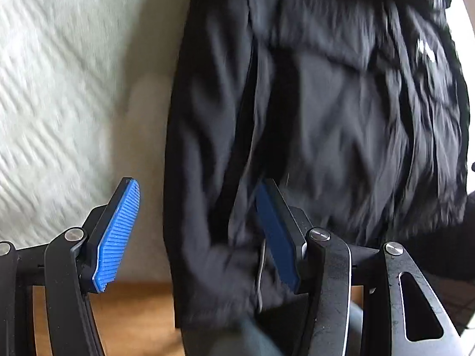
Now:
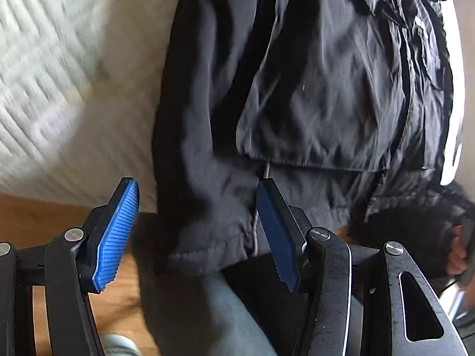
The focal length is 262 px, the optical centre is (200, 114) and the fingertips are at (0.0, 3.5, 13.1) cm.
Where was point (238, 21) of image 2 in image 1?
[218, 142]
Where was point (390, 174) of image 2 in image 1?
[401, 212]
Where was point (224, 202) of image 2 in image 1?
[227, 275]
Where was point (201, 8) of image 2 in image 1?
[183, 138]
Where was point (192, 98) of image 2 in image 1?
[186, 212]
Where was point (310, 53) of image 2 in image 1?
[292, 146]
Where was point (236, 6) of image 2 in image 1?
[213, 129]
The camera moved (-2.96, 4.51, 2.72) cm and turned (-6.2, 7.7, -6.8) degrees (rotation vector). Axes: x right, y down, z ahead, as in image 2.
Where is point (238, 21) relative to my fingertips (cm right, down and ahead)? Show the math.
Same point in image 1: (218, 142)
Lens distortion: small
Without the rotation = (218, 142) rotated by (6.2, -7.7, 6.8) degrees = (181, 113)
Parallax in y = 113 − 21 = 92 px
Pixels from centre = 113 − 114 = -1 px
Depth = (focal length × move down − pixels from centre × move ahead) ÷ parallax = (262 × 4.51 − (-1) × 2.72) ÷ 92 = (1181.62 − (-2.72)) ÷ 92 = 1184.34 ÷ 92 = 12.9 cm
Right of the camera ≈ 2.0 cm
Down from the camera ≈ -4.8 cm
From the fingertips = (right, down, depth) − fingertips = (2.0, -4.8, 12.9) − (0.0, 3.5, 13.1) = (2.0, -8.3, -0.2) cm
Would closing now pinch that exact spot? no
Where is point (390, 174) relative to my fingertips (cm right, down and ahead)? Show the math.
Same point in image 1: (401, 212)
Lens distortion: too large to triangulate
Depth ≈ 22.6 cm
Right of the camera ≈ 21.0 cm
Down from the camera ≈ 6.6 cm
From the fingertips = (right, down, depth) − fingertips = (21.0, 6.6, 22.6) − (0.0, 3.5, 13.1) = (21.0, 3.1, 9.5) cm
Would closing now pinch that exact spot? no
